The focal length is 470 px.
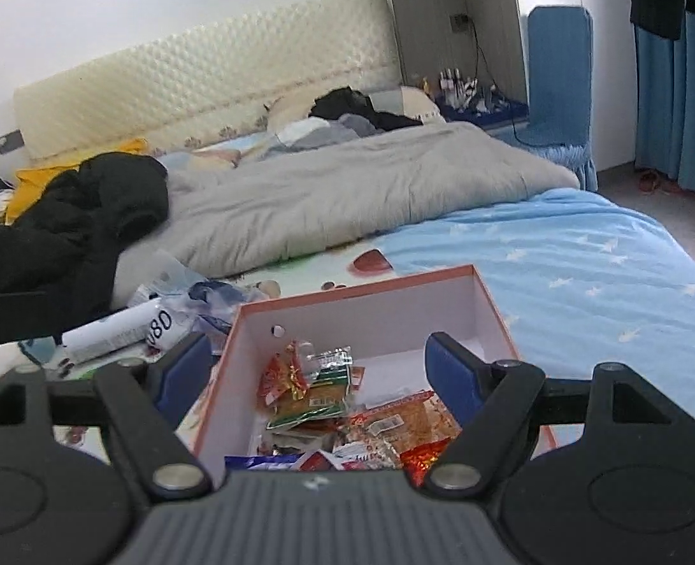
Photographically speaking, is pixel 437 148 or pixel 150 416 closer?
pixel 150 416

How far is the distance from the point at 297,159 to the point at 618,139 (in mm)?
1736

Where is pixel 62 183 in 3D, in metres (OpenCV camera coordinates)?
(-0.693, -0.228, 0.985)

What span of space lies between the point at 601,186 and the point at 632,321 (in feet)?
6.162

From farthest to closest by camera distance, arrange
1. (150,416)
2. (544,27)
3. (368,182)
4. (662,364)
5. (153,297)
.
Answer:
1. (544,27)
2. (368,182)
3. (153,297)
4. (662,364)
5. (150,416)

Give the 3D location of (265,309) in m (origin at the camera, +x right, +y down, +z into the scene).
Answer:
(-0.104, 0.035, 0.603)

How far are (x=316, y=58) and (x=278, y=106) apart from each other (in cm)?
28.6

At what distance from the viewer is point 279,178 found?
44.51 inches

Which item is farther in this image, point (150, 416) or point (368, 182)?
point (368, 182)

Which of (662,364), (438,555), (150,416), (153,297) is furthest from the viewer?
(153,297)

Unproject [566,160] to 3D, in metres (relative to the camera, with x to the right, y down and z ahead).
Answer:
(0.821, -0.434, 1.588)

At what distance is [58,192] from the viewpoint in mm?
964

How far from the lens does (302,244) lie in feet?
2.998

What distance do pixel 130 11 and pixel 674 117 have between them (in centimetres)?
258.2

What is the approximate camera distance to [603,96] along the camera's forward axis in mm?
1891

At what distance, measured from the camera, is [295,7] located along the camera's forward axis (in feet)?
5.912

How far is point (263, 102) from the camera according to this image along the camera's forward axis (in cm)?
194.9

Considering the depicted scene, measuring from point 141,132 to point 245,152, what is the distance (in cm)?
64.1

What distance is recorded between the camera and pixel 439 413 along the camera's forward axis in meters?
0.479

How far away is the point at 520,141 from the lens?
1.759 m

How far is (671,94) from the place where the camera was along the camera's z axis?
173.2cm

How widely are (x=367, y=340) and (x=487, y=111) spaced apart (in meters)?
1.573

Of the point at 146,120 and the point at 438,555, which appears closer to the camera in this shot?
the point at 438,555
